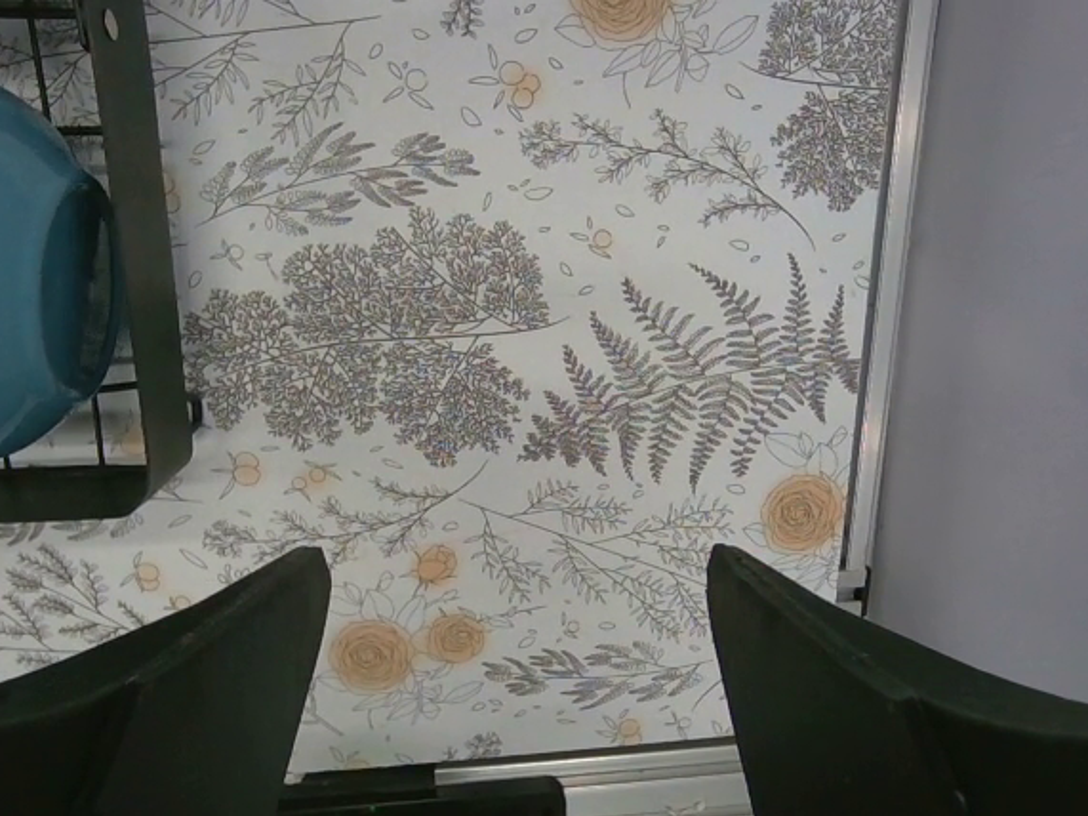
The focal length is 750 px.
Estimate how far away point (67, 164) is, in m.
0.217
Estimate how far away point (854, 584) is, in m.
0.380
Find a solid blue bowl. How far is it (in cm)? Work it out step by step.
Pixel: (16, 296)
Edges: (16, 98), (16, 448)
Size in the image = 448 − 98 = 350 px
Actual size ≈ 10.2 cm
Distance from the camera = focal length × actual size / size in the image = 750 × 10.2 / 350 = 21.9 cm
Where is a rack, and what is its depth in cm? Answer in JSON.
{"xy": [96, 487], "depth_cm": 28.3}
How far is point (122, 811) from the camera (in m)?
0.073
